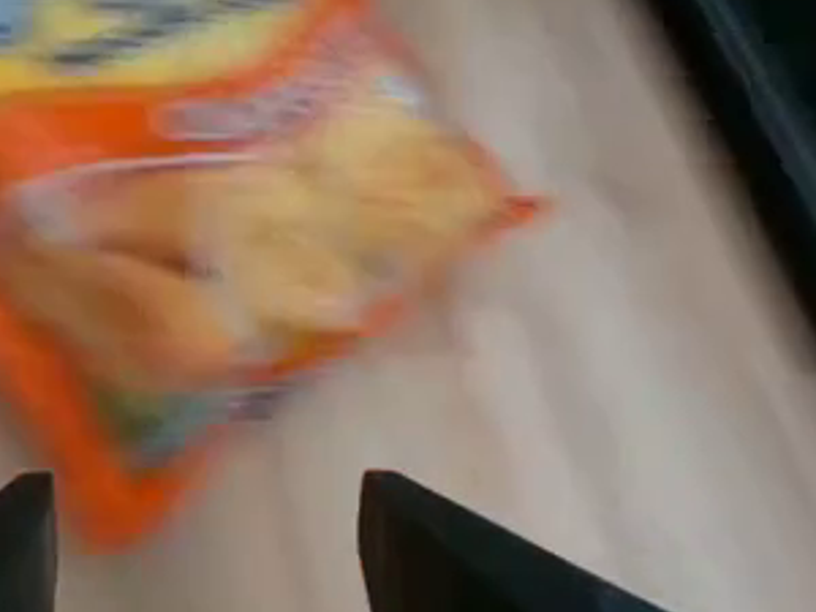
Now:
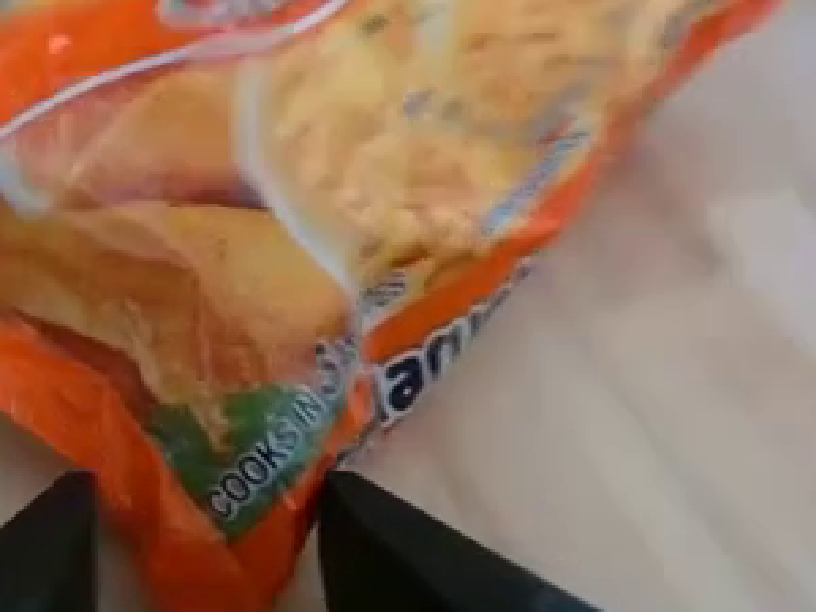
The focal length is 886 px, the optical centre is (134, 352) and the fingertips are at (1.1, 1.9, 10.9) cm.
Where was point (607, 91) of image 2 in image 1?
[429, 250]
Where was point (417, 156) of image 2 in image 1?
[309, 266]
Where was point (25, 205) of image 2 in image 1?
[46, 230]
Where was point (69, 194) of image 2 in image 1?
[78, 232]
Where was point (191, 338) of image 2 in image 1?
[135, 352]
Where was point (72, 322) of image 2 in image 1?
[55, 318]
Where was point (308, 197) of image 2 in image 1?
[233, 276]
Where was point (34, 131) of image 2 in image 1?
[62, 181]
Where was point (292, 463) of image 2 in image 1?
[188, 438]
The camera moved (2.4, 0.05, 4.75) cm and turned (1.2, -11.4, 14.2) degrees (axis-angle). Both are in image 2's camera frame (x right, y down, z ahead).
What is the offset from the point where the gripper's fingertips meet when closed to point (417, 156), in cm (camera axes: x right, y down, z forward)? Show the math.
Same point in image 1: (309, 266)
Lens distortion: small
Corrected for the turn = (309, 266) rotated by (-1.2, 11.4, -14.2) degrees = (473, 215)
Disparity in y = 215 - 156 = 59 px
Pixels from centre = 215 - 352 = -137 px
Depth = (focal length * move down - pixels from centre * move ahead) / disparity = (886 * 0.05 - (-137) * 4.75) / 59 = (44.3 - (-650.75)) / 59 = 695.05 / 59 = 11.8 cm
Right of the camera = (x - centre x) * depth / focal length = (417 - 134) * 11.8 / 886 = 3.8 cm
Down from the camera = (y - centre y) * depth / focal length = (156 - 352) * 11.8 / 886 = -2.6 cm
From the fingertips = (right, down, depth) - fingertips = (3.8, -2.6, 11.8) - (1.1, 1.9, 10.9) = (2.7, -4.5, 0.9) cm
Between the fingers? no
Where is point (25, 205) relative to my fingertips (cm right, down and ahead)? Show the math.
Same point in image 1: (46, 230)
Lens distortion: small
Corrected for the turn = (46, 230) rotated by (-1.2, 11.4, -14.2) degrees = (196, 252)
Disparity in x = 196 - 25 = 171 px
Pixels from centre = 196 - 134 = 62 px
Depth = (focal length * move right - pixels from centre * move ahead) / disparity = (886 * 2.4 - 62 * 4.75) / 171 = (2126.4 - 294.5) / 171 = 1831.9 / 171 = 10.7 cm
Right of the camera = (x - centre x) * depth / focal length = (25 - 134) * 10.7 / 886 = -1.3 cm
Down from the camera = (y - centre y) * depth / focal length = (205 - 352) * 10.7 / 886 = -1.8 cm
From the fingertips = (right, down, depth) - fingertips = (-1.3, -1.8, 10.7) - (1.1, 1.9, 10.9) = (-2.4, -3.7, -0.2) cm
Between the fingers? no
